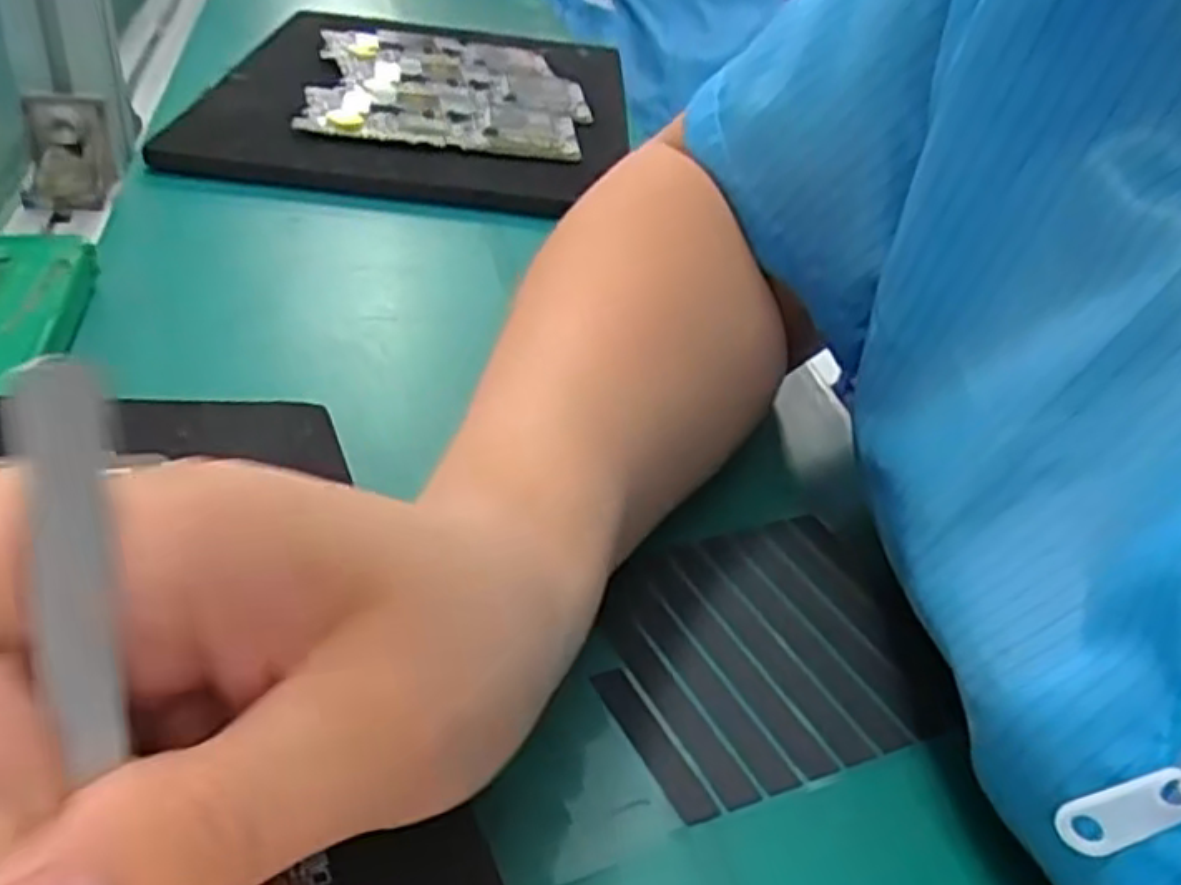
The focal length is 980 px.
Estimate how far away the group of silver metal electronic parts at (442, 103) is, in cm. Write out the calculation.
Edge pixels: (303, 89), (592, 125)
True size ≈ 19.1 cm
Size in the image = sqrt((592 - 303)^2 + (125 - 89)^2) = 291 px
Depth = focal length * true size / size in the image = 980 * 19.1 / 291 = 64.3 cm
